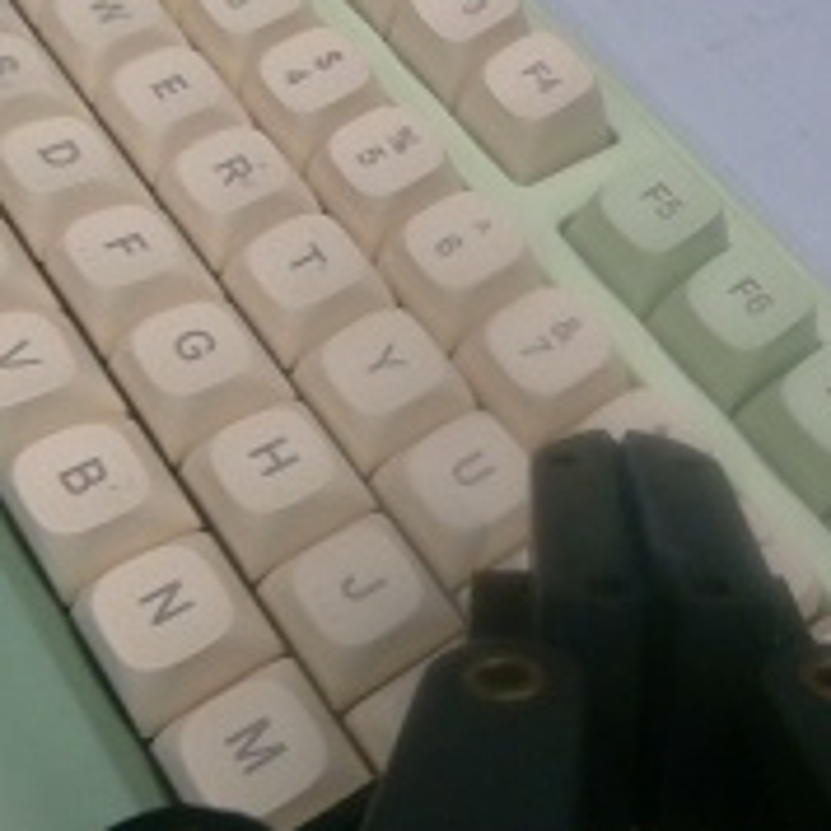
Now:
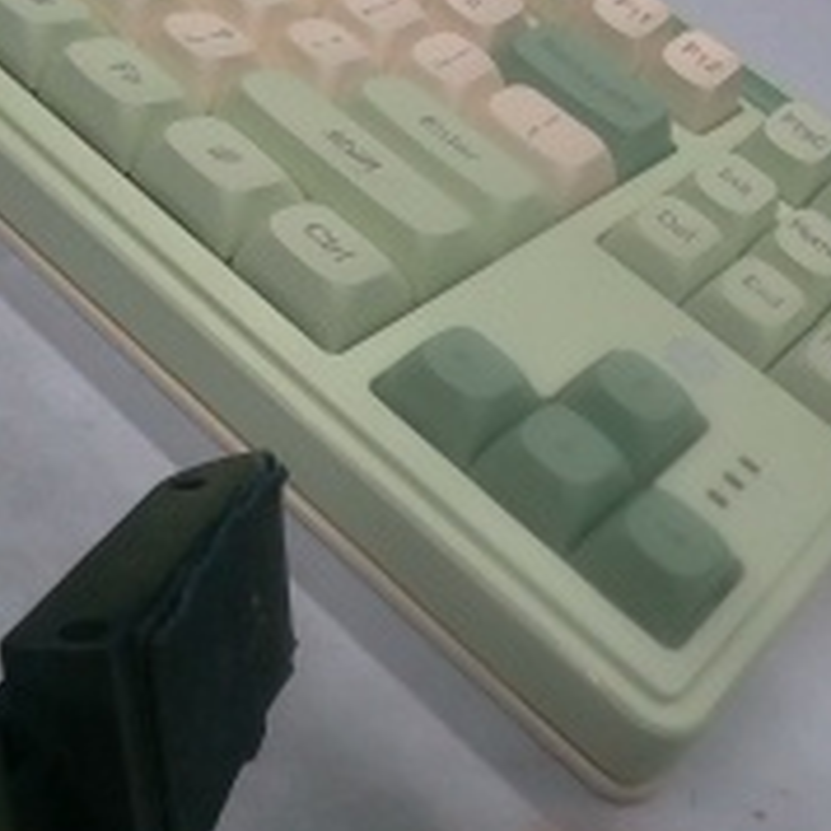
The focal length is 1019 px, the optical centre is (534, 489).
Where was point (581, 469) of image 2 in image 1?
out of view
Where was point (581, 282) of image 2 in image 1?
out of view
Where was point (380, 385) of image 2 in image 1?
out of view
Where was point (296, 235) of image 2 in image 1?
out of view
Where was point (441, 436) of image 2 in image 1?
out of view
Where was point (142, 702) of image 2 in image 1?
on the gripper
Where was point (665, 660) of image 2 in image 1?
out of view
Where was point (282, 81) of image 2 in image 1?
out of view
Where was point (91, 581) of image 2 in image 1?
on the gripper
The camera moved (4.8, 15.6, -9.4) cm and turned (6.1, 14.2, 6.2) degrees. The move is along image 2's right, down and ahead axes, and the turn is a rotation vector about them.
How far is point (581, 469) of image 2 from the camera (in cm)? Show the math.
Match in image 1: out of view, so can't triangulate
Depth by eye ~ 14.0 cm
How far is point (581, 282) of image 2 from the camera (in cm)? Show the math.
Match in image 1: out of view, so can't triangulate
Depth by eye ~ 17.4 cm
